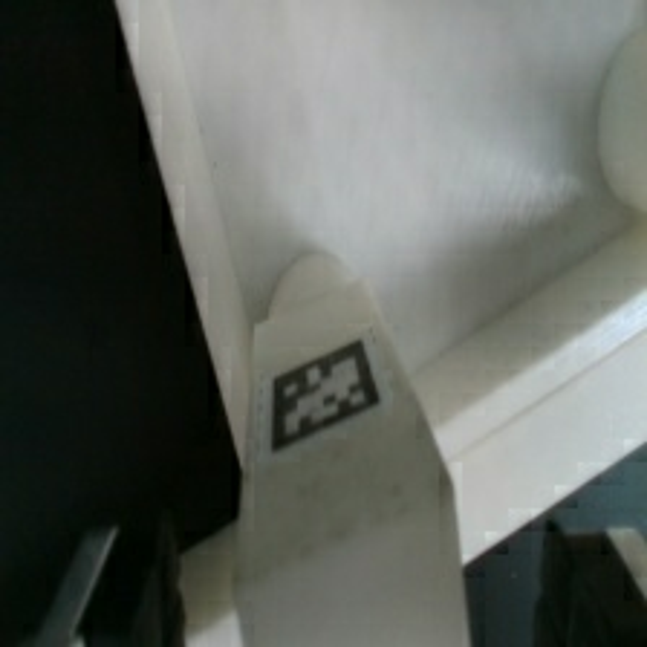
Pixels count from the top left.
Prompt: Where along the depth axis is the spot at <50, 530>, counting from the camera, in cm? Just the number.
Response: 15.3

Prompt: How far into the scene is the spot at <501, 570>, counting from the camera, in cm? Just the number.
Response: 17.6

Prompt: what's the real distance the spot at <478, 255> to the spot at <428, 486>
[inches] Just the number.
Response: 3.6

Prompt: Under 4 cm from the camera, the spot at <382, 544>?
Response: no

